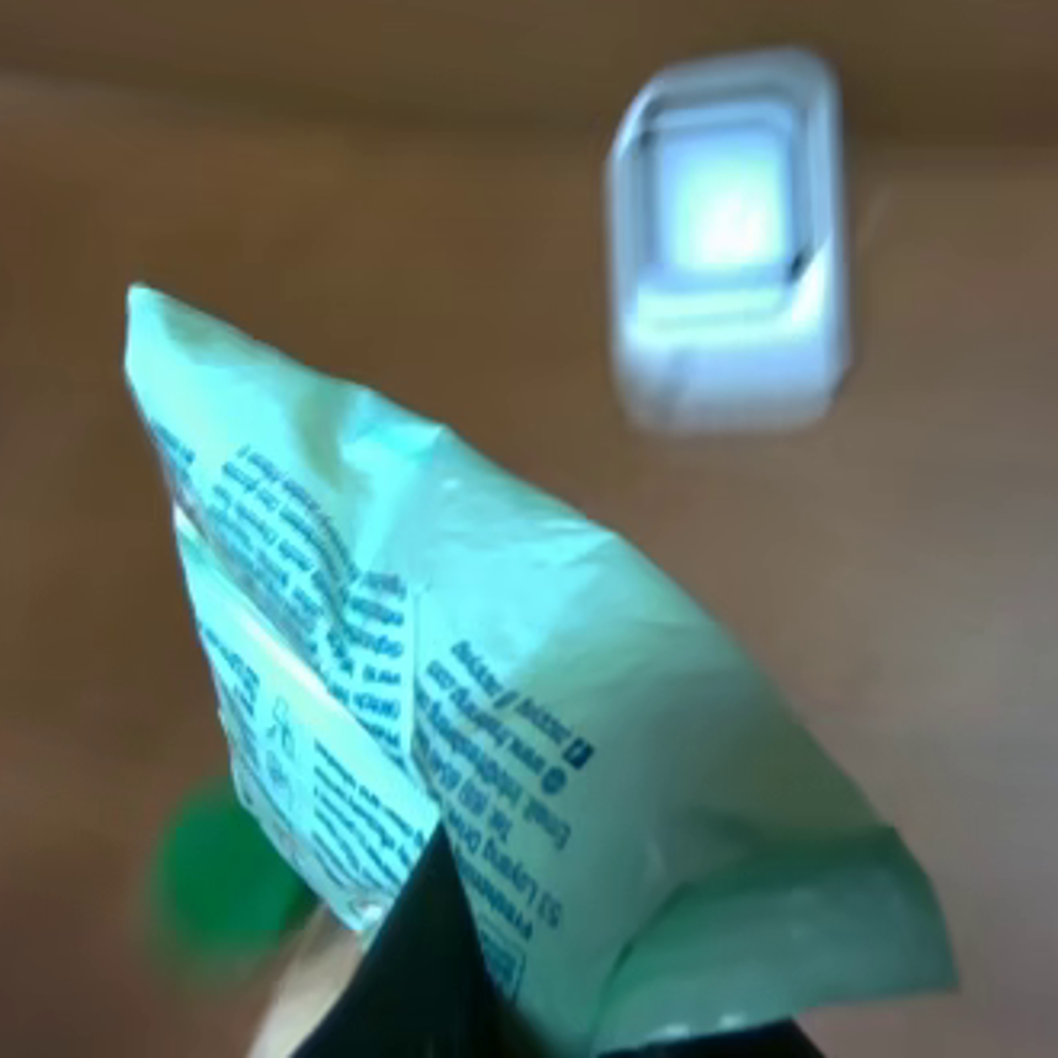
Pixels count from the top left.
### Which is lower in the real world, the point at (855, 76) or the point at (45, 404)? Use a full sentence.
The one that's lower is the point at (45, 404).

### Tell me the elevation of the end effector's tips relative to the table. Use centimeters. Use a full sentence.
To bring its tips level with the table, the hand must descend 34.4 centimetres.

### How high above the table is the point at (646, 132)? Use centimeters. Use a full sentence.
Measured up from the table, the point at (646, 132) is at 8.8 centimetres.

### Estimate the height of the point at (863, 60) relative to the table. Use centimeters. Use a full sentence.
Measured up from the table, the point at (863, 60) is at 5.6 centimetres.

